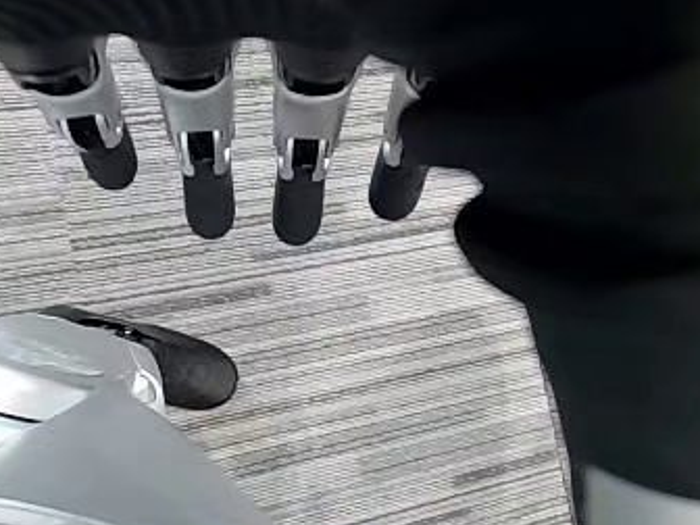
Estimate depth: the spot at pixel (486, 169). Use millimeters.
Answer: Approximately 65 millimeters.
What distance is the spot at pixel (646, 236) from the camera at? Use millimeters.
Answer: Its depth is about 57 millimeters.
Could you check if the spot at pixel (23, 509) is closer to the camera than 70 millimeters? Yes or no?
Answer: no
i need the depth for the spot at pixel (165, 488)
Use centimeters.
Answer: Roughly 16.3 centimeters.
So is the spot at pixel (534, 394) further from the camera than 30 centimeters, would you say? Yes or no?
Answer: yes
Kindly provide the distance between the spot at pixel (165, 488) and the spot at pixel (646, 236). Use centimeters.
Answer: It comes to 14.3 centimeters.
